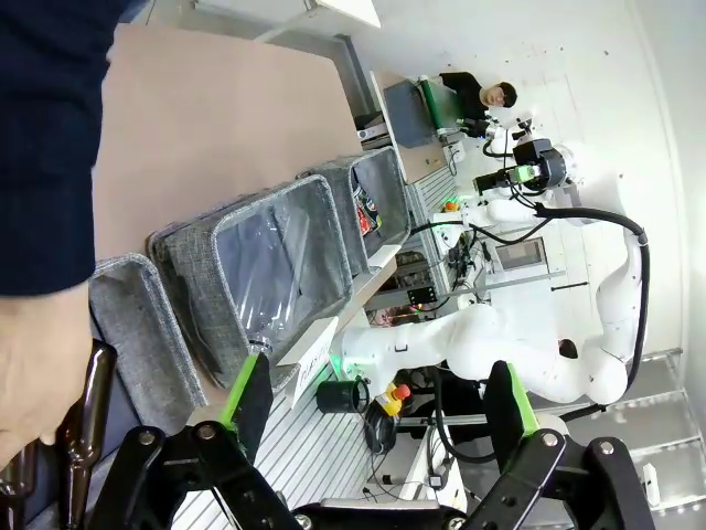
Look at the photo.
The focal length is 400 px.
which is deeper pixel [169, 377] or pixel [614, 475]
Pixel [169, 377] is further away.
Could you check if pixel [684, 387] is closer to the camera than 6.1 meters? Yes or no?
Yes.
What is the range offset of pixel [642, 69] behind pixel [312, 160]? Round it.
Estimated 1.46 meters.
I want to know how far pixel [335, 318] is from pixel [169, 377]. Round it.
Somewhere around 0.30 meters.
Identify whichever of pixel [628, 50] and pixel [335, 318] lies farther from the camera.
Pixel [628, 50].
